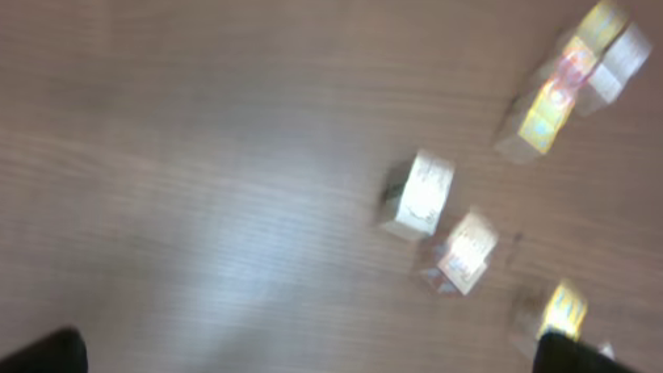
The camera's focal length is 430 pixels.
how much distance between gripper fingers and the block at (x=416, y=191)
(A) 50.8 centimetres
(B) 21.8 centimetres
(C) 14.3 centimetres
(D) 33.3 centimetres
B
